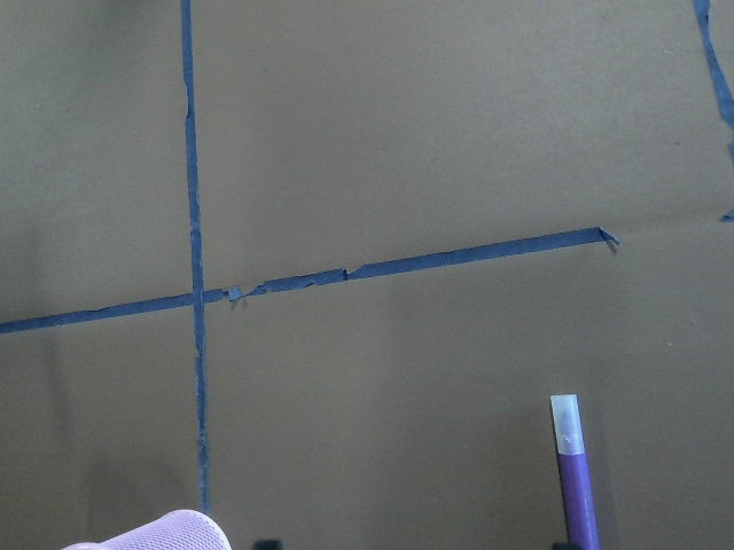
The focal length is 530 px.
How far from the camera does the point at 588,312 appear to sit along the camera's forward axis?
34.7 centimetres

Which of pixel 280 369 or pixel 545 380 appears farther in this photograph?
pixel 280 369

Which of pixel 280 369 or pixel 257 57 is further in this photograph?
pixel 257 57

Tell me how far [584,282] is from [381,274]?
0.140m

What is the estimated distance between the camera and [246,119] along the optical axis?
0.447 m

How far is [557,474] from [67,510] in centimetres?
38.7

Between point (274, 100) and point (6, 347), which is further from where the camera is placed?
point (6, 347)

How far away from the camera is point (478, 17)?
15.86 inches

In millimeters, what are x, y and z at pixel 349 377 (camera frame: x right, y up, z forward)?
(-14, -76, 386)

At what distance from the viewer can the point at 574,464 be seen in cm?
32.2

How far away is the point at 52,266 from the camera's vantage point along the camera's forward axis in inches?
18.92

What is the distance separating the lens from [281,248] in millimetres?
418

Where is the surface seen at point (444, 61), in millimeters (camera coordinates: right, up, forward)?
(58, 162, 405)

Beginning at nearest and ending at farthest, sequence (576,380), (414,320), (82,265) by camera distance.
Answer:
(576,380)
(414,320)
(82,265)

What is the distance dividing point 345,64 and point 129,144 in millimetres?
210

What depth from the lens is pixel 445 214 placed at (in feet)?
1.264

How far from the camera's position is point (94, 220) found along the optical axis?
0.475 m

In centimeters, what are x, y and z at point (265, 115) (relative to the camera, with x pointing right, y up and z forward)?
(-8.6, 13.2, 44.2)

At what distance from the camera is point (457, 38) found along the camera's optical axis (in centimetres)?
40.5

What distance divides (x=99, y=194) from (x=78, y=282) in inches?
3.20

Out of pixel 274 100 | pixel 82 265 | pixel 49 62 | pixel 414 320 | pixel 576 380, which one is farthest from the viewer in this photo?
pixel 49 62

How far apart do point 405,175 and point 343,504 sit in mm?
242
